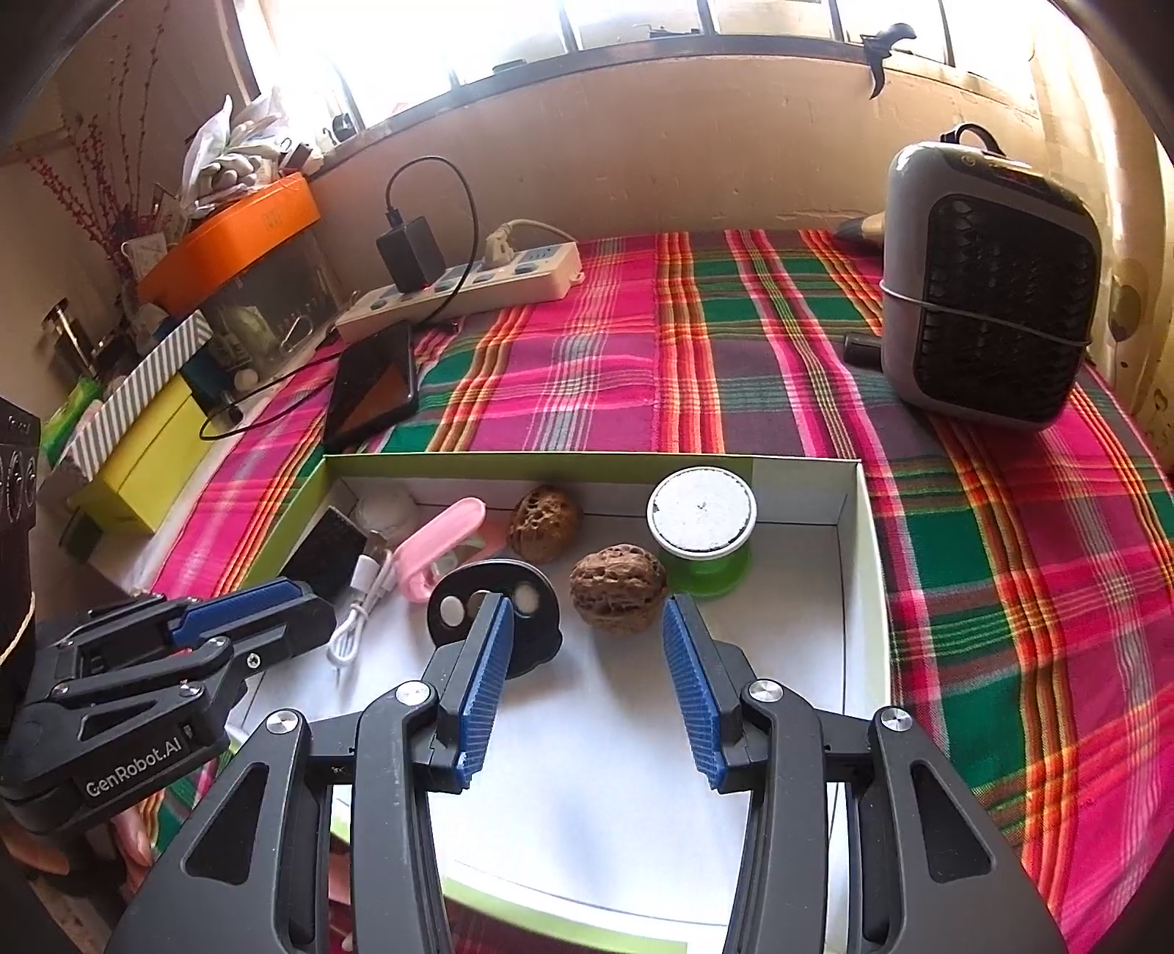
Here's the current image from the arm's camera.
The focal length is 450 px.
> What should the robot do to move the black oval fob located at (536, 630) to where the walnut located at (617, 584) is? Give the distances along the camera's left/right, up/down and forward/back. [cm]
Right by 2.5 cm, up by 1.7 cm and back by 1.0 cm.
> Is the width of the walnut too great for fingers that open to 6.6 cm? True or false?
False.
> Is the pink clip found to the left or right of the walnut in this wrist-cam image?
Left.
